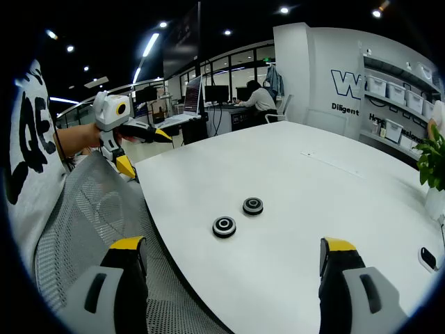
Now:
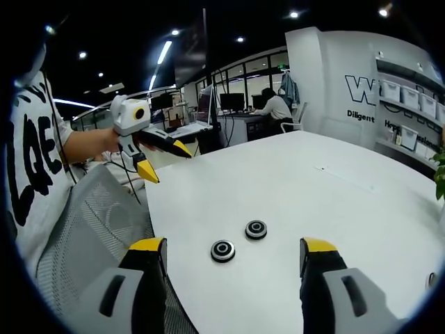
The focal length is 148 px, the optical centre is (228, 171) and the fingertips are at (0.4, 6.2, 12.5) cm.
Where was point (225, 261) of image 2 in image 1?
[227, 236]
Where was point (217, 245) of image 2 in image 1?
[219, 220]
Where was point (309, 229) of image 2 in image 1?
[304, 210]
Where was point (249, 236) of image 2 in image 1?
[246, 211]
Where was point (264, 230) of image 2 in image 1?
[260, 206]
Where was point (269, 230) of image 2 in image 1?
[265, 206]
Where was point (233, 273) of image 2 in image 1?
[236, 248]
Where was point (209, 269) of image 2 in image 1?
[212, 245]
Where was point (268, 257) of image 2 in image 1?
[267, 233]
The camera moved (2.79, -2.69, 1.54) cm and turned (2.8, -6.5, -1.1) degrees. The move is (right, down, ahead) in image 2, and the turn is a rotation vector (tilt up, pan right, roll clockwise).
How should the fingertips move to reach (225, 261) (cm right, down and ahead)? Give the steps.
Match in image 1: (227, 236)
Lens distortion: noticeable, but triangulation still works here
Corrected for the turn = (227, 236) rotated by (-2.8, 6.5, 1.1) degrees = (243, 245)
Shift in x = 243 - 225 = 18 px
Pixels from centre = 243 - 228 = 15 px
Depth = (focal length · move right - pixels from centre · move ahead) / shift = (148 · 2.79 - 15 · 1.54) / 18 = (412.92 - 23.1) / 18 = 389.82 / 18 = 21.7 cm
Right of the camera ≈ -0.5 cm
Down from the camera ≈ 15.3 cm
From the fingertips = (right, down, depth) - fingertips = (-0.5, 15.3, 21.7) - (0.4, 6.2, 12.5) = (-0.9, 9.1, 9.2) cm
Is that point where the fingertips would close? no
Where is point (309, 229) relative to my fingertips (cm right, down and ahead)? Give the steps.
Match in image 1: (304, 210)
Lens distortion: too large to triangulate
Depth ≈ 25.8 cm
Right of the camera ≈ 17.0 cm
Down from the camera ≈ 12.3 cm
From the fingertips = (right, down, depth) - fingertips = (17.0, 12.3, 25.8) - (0.4, 6.2, 12.5) = (16.6, 6.1, 13.3) cm
Is that point where the fingertips would close? no
